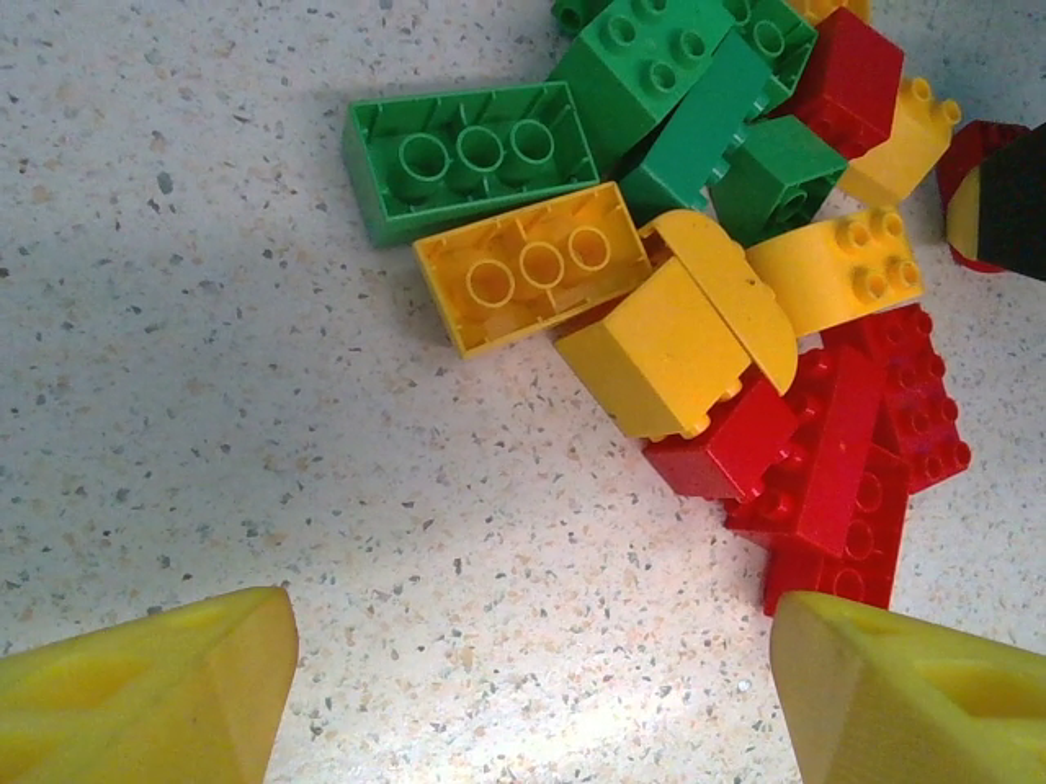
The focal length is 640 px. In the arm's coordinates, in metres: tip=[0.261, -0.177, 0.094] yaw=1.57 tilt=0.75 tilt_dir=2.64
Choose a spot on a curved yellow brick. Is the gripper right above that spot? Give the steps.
Curved yellow brick: at (688, 236)
Going straight down, the gripper lands at: (406, 568)
Gap right in the image ~ 0.069 m
Gap up in the image ~ 0.092 m
Image right, in the arm's axes = (cos(yaw), sin(yaw)) = (cos(1.57), sin(1.57)) = (0.001, 1.000)
Image up, in the arm's axes = (-sin(yaw), cos(yaw)) = (-1.000, 0.001)
Move = gap right * image right + gap up * image up = 0.069 * (0.001, 1.000) + 0.092 * (-1.000, 0.001) = (-0.092, 0.069) m
Goal = tip + move = (0.261, -0.177) + (-0.092, 0.069) = (0.169, -0.108) m
Length of the move = sqrt((-0.092)**2 + 0.069**2) = 0.115 m
Lined up (within 0.02 m)? 0.115 >= 0.02, so no
